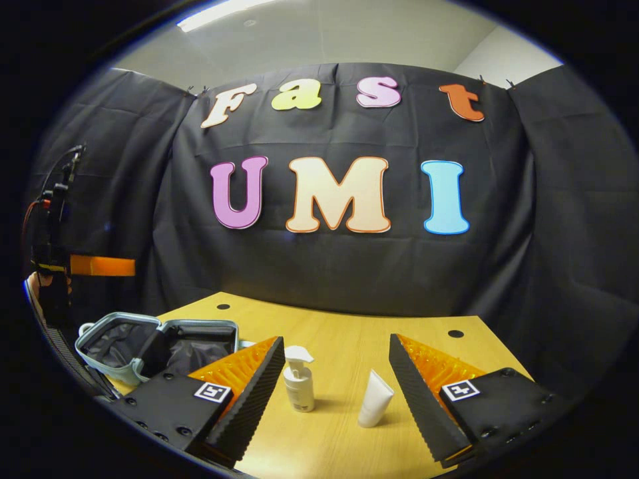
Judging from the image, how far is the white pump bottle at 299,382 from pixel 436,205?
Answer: It's about 0.747 m.
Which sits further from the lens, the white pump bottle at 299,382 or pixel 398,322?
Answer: I'd go with pixel 398,322.
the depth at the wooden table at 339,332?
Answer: That's 0.655 m.
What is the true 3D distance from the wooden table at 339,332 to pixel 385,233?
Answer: About 0.427 m apart.
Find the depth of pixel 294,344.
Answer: 0.579 m or so.
